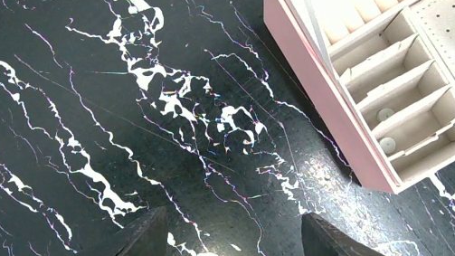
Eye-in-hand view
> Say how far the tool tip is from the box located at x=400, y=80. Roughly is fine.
16 centimetres
